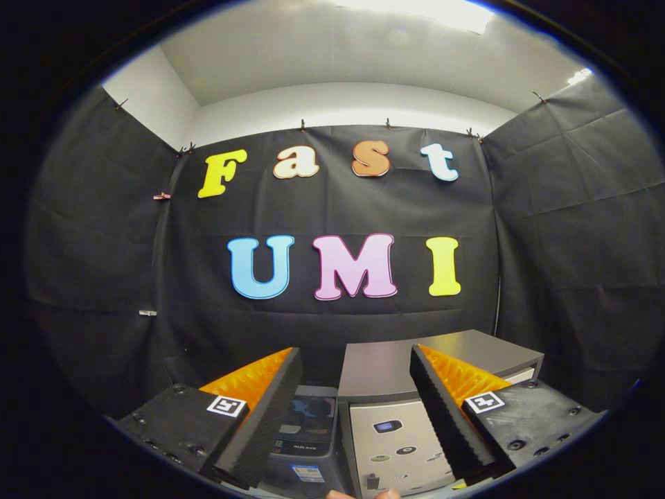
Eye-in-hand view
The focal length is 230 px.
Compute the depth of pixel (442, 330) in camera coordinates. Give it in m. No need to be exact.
The range from the camera to pixel (442, 330) is 0.89 m.

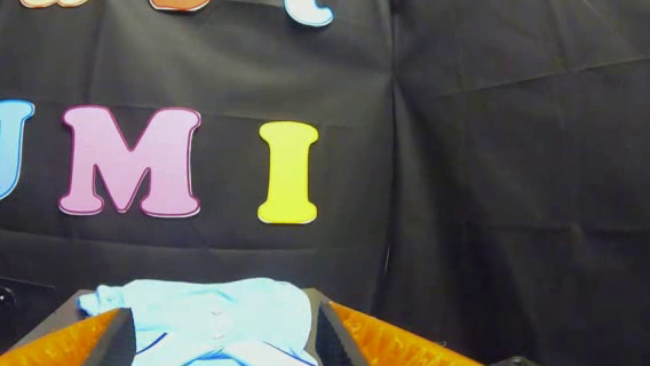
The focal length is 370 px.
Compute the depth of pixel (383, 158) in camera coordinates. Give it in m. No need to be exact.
The range from the camera to pixel (383, 158) is 1.15 m.

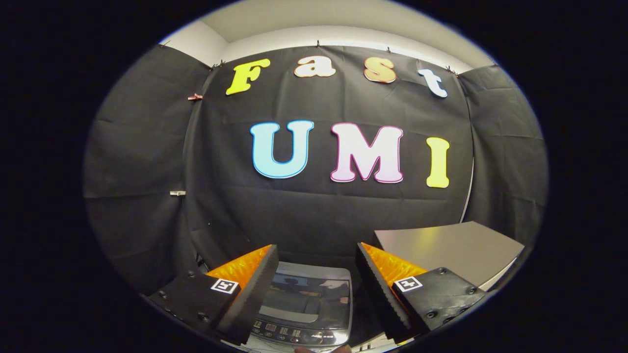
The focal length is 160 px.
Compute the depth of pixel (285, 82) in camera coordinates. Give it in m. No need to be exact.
The range from the camera to pixel (285, 82) is 0.75 m.

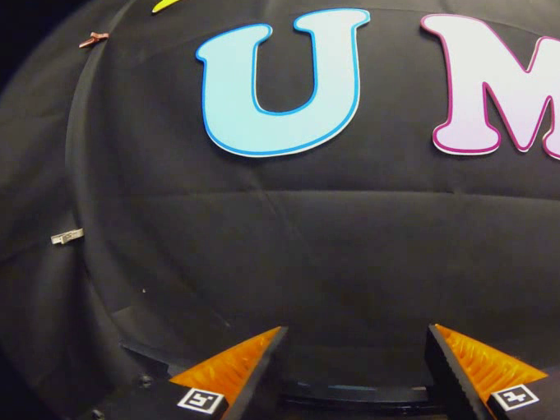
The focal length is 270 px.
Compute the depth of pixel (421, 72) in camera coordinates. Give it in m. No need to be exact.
The range from the camera to pixel (421, 72) is 0.34 m.

